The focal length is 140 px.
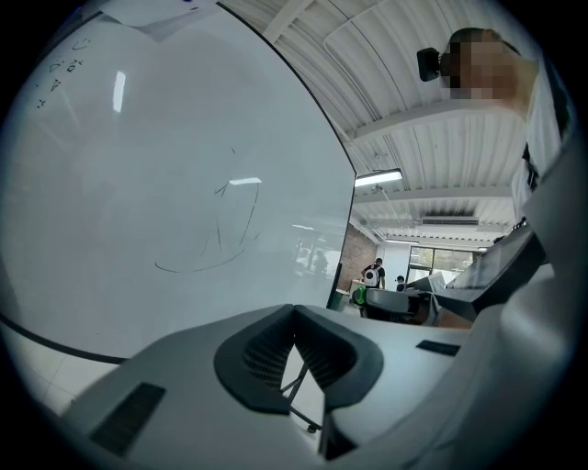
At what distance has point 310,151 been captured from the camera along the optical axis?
45.6cm

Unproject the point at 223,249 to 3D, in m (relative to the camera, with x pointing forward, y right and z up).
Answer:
(0.264, -0.146, -0.031)

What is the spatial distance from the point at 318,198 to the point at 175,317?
0.543m

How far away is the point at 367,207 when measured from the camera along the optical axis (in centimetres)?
357.3

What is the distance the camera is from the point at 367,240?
4794 millimetres

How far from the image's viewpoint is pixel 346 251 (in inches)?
156.99

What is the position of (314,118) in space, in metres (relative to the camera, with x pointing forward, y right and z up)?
(0.452, 0.076, 0.458)

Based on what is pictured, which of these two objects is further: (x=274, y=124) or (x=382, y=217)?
(x=382, y=217)

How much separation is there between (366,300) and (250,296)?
267mm

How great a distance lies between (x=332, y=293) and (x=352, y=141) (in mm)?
2018

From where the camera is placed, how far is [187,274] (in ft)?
0.693

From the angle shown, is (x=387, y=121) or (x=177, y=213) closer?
(x=177, y=213)

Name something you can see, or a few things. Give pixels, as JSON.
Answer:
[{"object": "board", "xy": [138, 184]}]

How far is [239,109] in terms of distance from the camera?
9.29 inches

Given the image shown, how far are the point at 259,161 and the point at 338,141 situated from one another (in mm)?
536

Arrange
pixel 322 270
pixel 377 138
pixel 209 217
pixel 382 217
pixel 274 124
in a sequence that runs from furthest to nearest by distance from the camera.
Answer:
pixel 382 217 → pixel 377 138 → pixel 322 270 → pixel 274 124 → pixel 209 217

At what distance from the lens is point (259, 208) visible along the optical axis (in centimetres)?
32.3

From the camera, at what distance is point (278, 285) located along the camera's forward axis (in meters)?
0.405
